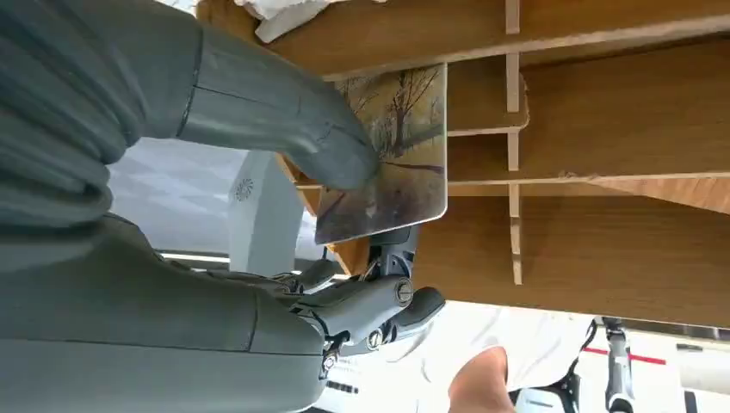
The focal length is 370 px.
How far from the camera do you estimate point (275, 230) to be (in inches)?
51.71

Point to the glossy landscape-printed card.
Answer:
[405,146]

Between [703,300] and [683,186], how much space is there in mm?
63

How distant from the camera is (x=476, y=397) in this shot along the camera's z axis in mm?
712

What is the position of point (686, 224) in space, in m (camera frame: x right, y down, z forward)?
(0.166, 0.008, 0.191)

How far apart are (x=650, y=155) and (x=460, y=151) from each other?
0.072m

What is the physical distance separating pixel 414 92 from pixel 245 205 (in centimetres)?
126.2

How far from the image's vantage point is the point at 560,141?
0.154 metres

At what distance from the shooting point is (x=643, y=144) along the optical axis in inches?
5.50

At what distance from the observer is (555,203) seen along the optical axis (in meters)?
0.223

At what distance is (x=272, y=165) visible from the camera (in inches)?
52.64

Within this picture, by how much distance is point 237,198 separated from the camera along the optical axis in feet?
4.470

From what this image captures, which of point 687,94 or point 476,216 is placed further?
point 476,216

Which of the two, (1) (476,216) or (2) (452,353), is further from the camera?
(2) (452,353)

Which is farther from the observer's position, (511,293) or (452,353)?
(452,353)

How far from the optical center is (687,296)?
0.587ft

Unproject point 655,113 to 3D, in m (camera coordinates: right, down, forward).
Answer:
(0.112, -0.037, 0.143)

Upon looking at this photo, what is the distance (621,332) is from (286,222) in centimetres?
150.4
